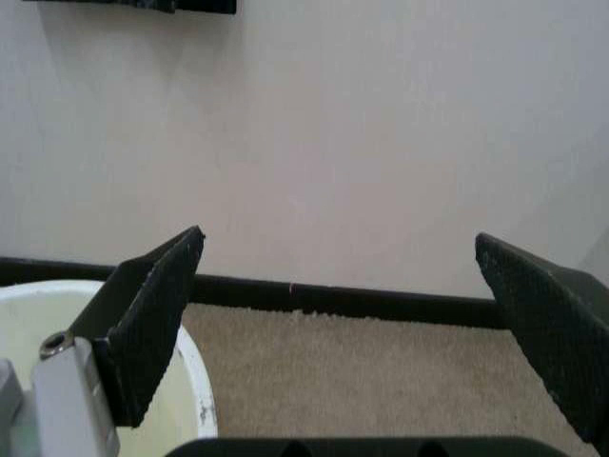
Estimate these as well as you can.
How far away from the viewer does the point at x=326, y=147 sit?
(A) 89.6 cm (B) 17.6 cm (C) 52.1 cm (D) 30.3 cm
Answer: C
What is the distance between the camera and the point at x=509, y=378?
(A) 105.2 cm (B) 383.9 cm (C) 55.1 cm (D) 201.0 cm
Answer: C
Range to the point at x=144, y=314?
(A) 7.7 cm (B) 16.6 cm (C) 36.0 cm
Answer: A
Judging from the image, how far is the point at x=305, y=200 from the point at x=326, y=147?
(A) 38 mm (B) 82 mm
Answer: B
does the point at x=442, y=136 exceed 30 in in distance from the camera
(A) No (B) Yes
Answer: A
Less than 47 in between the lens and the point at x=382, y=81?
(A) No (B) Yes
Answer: B
